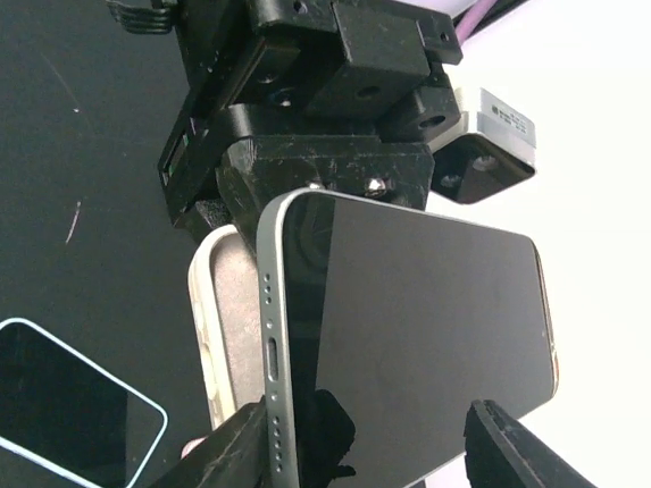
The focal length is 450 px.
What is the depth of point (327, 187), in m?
0.118
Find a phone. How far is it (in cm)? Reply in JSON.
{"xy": [402, 316], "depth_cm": 11.3}
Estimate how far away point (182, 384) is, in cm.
41.8
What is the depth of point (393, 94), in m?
0.118
